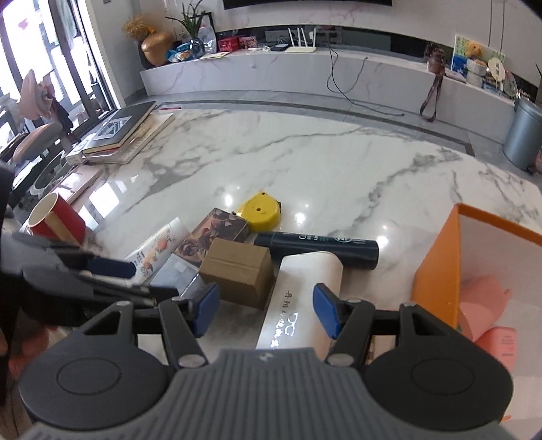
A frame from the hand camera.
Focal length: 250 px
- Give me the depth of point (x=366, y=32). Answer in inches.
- It's roughly 47.6 inches from the lens.
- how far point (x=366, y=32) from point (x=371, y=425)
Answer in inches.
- The distance is about 74.3 inches.
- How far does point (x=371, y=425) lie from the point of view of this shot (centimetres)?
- 3.6 centimetres, roughly.
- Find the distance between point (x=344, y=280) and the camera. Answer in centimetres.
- Maybe 26.2 centimetres.
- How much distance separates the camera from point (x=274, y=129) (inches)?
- Roughly 18.9 inches.
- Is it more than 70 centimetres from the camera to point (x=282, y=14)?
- Yep.
